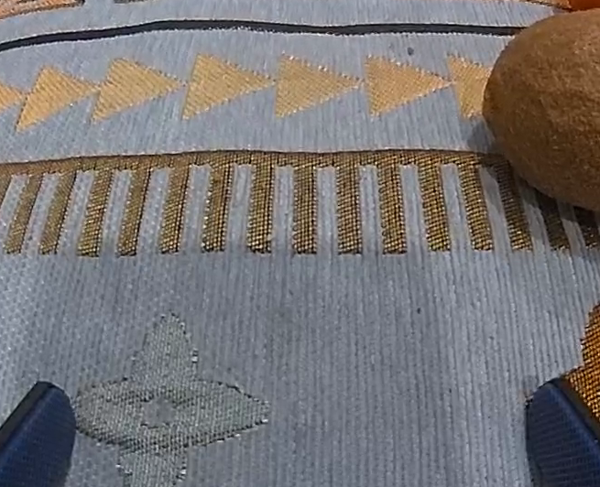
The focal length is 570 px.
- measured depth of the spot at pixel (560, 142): 11.6 centimeters
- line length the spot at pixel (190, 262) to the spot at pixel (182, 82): 6.4 centimeters
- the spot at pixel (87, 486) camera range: 10.3 centimeters
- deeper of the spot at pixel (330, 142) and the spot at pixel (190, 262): The spot at pixel (330, 142)
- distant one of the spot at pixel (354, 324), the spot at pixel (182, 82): The spot at pixel (182, 82)
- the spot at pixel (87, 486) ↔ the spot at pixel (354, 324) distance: 6.7 centimeters
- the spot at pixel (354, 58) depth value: 17.2 centimeters
